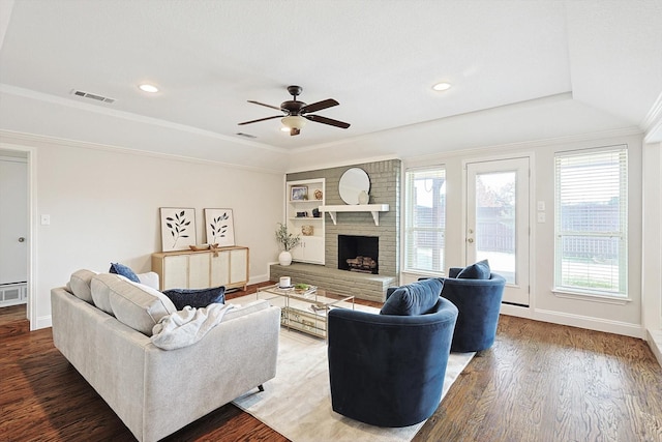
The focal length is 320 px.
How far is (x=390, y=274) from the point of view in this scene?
17.6 feet

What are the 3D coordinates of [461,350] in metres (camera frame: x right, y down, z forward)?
(1.27, 1.25, 3.12)

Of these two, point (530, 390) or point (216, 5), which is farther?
point (530, 390)

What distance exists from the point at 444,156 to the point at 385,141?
92cm

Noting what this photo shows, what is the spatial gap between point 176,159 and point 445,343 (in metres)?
4.81

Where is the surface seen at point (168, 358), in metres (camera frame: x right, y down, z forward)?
(-0.87, 0.74, 1.73)

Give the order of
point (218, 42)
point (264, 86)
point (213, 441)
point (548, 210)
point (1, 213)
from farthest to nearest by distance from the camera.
point (1, 213) > point (548, 210) > point (264, 86) > point (218, 42) > point (213, 441)

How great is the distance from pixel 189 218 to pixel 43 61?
299 cm

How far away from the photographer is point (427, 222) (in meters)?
5.20

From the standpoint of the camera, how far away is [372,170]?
218 inches

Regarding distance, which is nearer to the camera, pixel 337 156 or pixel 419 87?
pixel 419 87

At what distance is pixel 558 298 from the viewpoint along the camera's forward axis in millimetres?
4055

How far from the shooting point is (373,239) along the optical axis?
5840 mm

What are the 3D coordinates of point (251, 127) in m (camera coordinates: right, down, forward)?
(-1.14, -1.34, 4.64)

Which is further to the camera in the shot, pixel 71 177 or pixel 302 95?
pixel 71 177

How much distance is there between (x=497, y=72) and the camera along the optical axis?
9.24 ft

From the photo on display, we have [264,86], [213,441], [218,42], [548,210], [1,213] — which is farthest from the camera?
[1,213]

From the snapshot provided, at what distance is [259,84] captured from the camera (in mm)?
3078

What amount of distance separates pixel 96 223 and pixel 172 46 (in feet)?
10.4

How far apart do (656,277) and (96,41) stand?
5580mm

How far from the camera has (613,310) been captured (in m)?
3.71

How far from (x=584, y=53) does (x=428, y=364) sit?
94.4 inches

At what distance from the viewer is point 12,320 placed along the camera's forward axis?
4102 millimetres
